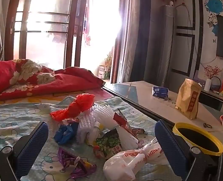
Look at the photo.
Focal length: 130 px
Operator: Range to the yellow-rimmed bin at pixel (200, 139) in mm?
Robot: 516 mm from the camera.
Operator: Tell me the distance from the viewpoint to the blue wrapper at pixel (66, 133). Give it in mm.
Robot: The camera is 279 mm from the blue wrapper at pixel (66, 133).
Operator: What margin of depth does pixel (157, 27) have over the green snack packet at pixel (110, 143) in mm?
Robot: 1926 mm more distance.
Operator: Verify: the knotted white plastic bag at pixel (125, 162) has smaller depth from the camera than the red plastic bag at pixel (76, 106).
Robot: yep
